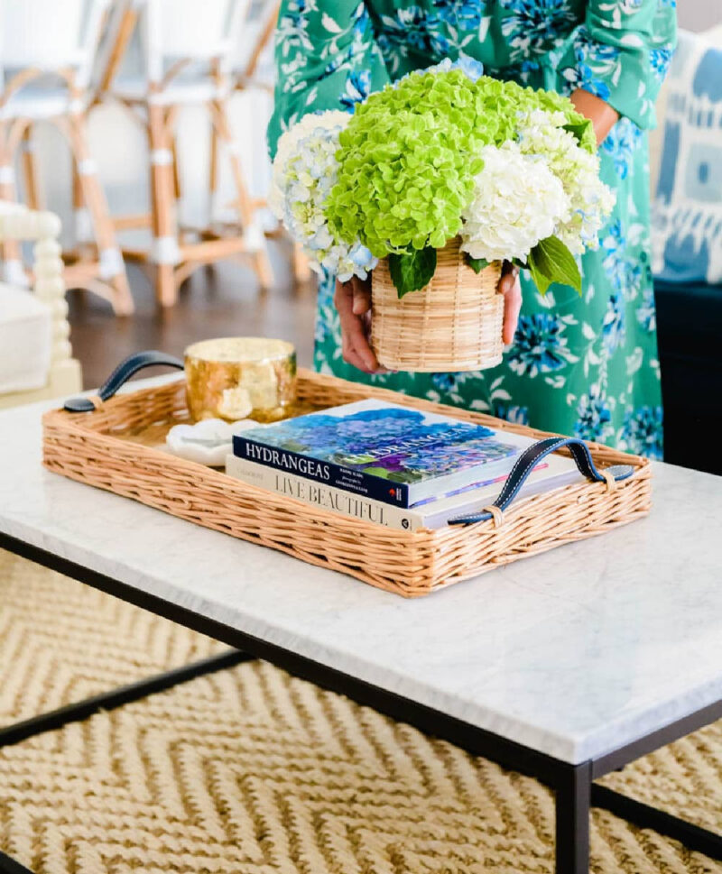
Operator: What is the distance between the camera and the gold mercury glass votive at column 240, row 379, in meters?
Robot: 2.28 metres.
Operator: Checking: how far is the flower arrangement at column 445, row 179 from my camera right now, in meters?
Robot: 1.91 metres.
Operator: What's the distance from my viewpoint to the hardcover book at column 399, row 515, in meters?
Robot: 1.92 metres.
Operator: Where along the depth axis is the book with blue cover at column 384, row 450, counting from the camera, in meters?
Robot: 2.05 metres.
Operator: Quick one: depth of point column 457, row 501, in meters?
Robot: 1.94 metres.
Operator: How far does the woven basket planter at column 439, row 318 lie from the point of view of this shot, in meters?
Robot: 2.02 metres.
